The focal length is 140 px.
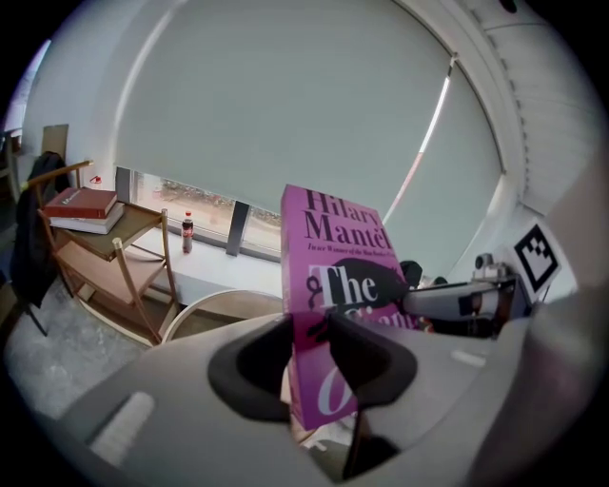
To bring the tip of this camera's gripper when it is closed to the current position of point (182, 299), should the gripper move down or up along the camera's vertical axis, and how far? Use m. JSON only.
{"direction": "down", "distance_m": 0.274}

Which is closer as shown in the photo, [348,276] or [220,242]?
[348,276]

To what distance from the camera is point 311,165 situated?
0.636 m

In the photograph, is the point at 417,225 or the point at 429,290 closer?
the point at 429,290

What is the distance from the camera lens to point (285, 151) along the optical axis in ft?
1.917

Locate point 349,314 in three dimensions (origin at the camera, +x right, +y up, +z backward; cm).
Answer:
(3.8, -6.9, -12.7)

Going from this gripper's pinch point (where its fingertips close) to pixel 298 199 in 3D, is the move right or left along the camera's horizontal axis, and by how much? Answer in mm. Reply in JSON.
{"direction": "left", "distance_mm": 22}

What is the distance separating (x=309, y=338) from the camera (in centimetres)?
10.9

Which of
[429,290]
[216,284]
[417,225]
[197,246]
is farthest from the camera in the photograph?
[417,225]

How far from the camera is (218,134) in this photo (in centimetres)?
48.0

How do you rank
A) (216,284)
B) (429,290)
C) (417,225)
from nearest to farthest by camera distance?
(429,290) → (216,284) → (417,225)

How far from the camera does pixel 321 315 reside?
0.119m

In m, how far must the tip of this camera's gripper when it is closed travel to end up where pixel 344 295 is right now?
0.034

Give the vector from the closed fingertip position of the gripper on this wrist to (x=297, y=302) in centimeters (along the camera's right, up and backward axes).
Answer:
(-2.0, 0.1, -0.9)

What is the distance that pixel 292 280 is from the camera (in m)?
0.125

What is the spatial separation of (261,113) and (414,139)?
85.8 cm

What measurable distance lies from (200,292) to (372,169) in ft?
3.700

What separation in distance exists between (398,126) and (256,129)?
0.746m

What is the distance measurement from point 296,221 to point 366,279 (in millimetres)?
99

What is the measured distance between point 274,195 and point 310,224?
59.0 centimetres

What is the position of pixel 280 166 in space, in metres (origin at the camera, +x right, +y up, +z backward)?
(-0.142, 0.356, -0.613)

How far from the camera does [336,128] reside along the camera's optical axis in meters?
0.568

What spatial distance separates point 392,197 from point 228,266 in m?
1.069

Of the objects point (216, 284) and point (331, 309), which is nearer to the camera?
point (331, 309)

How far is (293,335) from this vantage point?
0.105 m

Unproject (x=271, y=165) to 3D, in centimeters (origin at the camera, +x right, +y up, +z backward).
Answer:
(-18.0, 36.1, -60.1)

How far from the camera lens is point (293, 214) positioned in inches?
5.97
